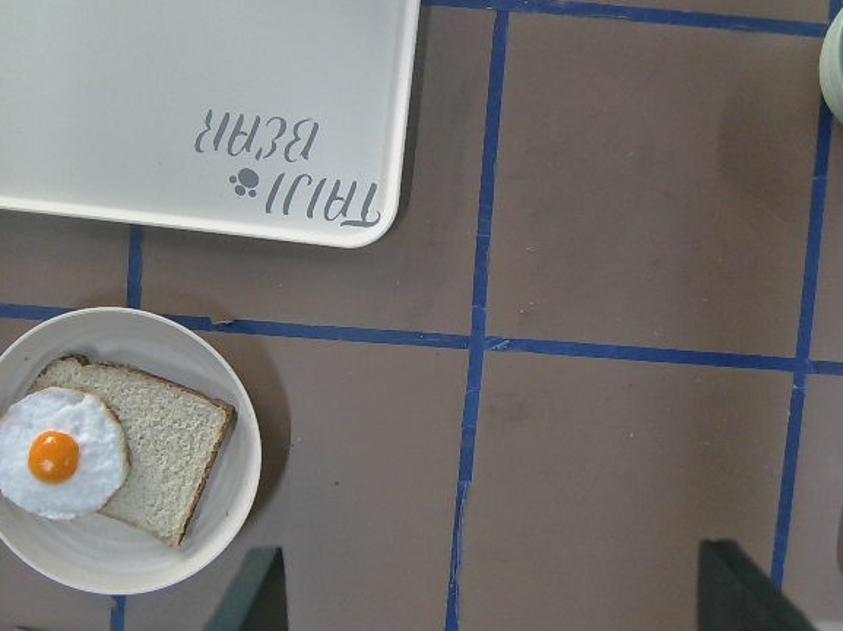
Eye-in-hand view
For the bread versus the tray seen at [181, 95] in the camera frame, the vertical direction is down.
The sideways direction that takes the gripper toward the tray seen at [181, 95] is left.
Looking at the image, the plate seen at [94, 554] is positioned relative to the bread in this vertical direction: down.
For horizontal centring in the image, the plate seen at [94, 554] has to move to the right.
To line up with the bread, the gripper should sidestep left.
